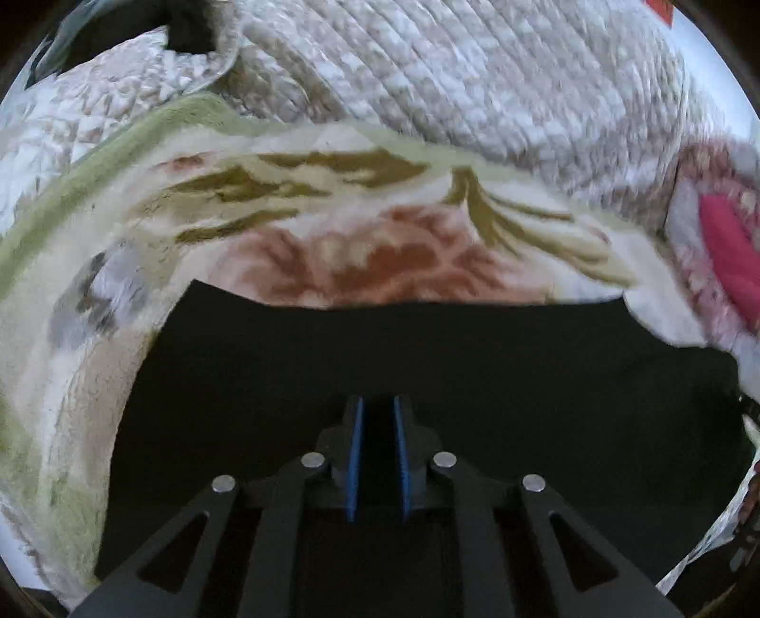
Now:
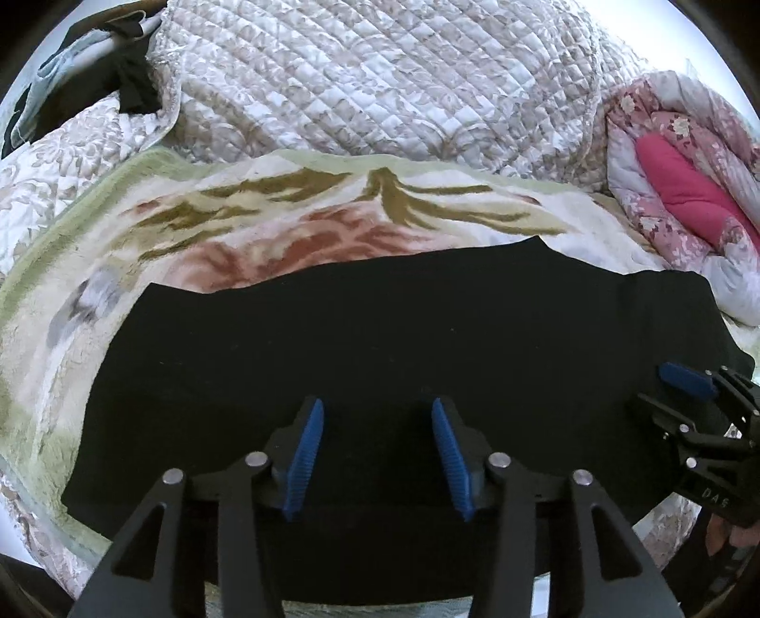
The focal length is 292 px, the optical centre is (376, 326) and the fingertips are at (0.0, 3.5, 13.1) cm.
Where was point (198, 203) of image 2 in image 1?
[256, 170]
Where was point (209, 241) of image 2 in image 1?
[270, 226]
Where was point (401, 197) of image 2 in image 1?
[485, 209]
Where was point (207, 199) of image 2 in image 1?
[267, 168]
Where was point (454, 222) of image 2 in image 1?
[540, 252]
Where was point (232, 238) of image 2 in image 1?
[298, 225]
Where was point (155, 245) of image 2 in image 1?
[197, 221]
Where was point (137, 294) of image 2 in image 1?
[174, 296]
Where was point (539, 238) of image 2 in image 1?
[623, 299]
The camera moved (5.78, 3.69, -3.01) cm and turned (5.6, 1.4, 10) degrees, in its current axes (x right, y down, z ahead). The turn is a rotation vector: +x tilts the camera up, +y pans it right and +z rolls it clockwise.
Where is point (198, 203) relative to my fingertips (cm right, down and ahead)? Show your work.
Same point in image 1: (256, 170)
Lens distortion: too large to triangulate
Estimated depth ≈ 23.5 cm
Right of the camera ≈ -17.8 cm
Down from the camera ≈ -12.4 cm
Offset = (right, down, depth) - fingertips = (-17.8, -12.4, 23.5) - (0.0, 3.5, 13.1) = (-17.8, -15.9, 10.4) cm
Would the fingertips close on that exact spot? no
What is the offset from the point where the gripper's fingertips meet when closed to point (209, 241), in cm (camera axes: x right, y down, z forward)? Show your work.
Same point in image 1: (270, 226)
Lens distortion: too large to triangulate
Estimated depth ≈ 21.5 cm
Right of the camera ≈ -14.3 cm
Down from the camera ≈ -7.3 cm
Offset = (right, down, depth) - fingertips = (-14.3, -7.3, 21.5) - (0.0, 3.5, 13.1) = (-14.3, -10.8, 8.4) cm
Would the fingertips close on that exact spot? no
